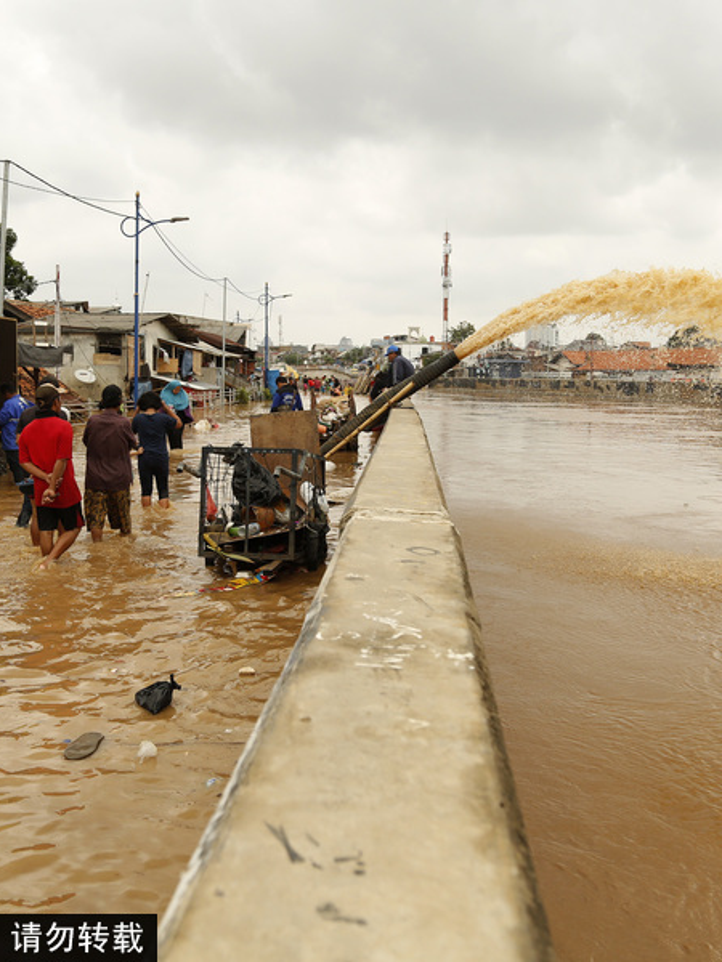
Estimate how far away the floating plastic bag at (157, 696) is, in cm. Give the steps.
Edge pixels: (139, 705), (180, 685)
Physical size ≈ 24.1 cm
Size in pixels = sqrt((180 - 139)^2 + (705 - 685)^2) = 46 px
Focal length ≈ 790 px
Distance = focal length * physical size / size in pixels = 790 * 24.1 / 46 = 413.9 cm
